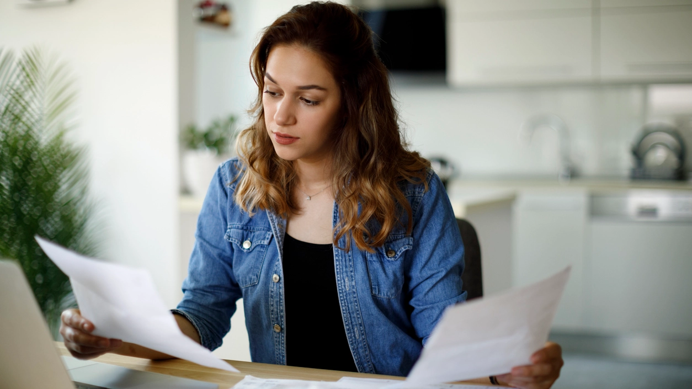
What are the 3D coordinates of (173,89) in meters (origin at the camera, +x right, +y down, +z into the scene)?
(-0.75, -0.45, 2.64)

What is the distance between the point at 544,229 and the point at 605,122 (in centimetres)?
99

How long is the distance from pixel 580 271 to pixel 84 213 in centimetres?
277

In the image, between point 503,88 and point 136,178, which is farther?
point 503,88

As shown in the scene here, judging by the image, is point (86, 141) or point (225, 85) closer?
point (86, 141)

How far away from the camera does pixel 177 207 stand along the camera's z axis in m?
2.65

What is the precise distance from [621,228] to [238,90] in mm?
2396

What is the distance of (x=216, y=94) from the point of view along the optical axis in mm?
3635

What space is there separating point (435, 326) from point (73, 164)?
208 centimetres

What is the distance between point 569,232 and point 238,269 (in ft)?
9.22

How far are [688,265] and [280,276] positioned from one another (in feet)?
9.90

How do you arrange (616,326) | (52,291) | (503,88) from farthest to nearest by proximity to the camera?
1. (503,88)
2. (616,326)
3. (52,291)

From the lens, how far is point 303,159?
136 centimetres

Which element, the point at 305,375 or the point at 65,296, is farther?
the point at 65,296

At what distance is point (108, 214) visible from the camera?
2816 millimetres

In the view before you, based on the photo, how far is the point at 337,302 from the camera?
49.6 inches

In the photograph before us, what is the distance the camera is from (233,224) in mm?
1324

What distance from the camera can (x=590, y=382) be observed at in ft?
10.0

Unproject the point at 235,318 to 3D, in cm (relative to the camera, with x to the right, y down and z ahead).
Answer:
(-46, 51, 253)

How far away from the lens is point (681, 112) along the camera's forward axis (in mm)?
3963

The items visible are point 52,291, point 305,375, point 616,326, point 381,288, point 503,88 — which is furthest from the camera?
point 503,88

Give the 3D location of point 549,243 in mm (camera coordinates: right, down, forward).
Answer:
(1231, 294, 3689)

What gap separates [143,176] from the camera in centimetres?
274
